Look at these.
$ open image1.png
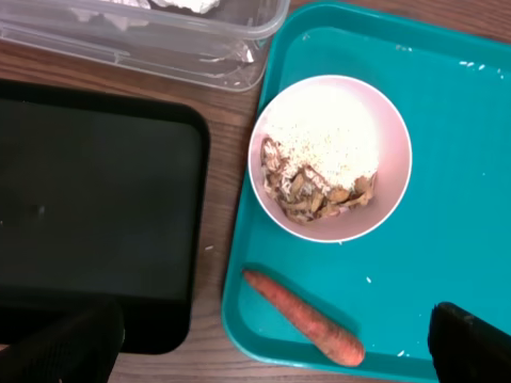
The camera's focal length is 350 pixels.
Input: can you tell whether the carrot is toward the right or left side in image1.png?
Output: right
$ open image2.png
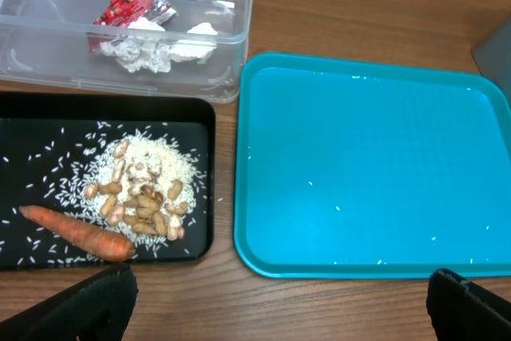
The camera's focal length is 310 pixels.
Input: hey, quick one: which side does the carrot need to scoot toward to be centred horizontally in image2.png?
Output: right
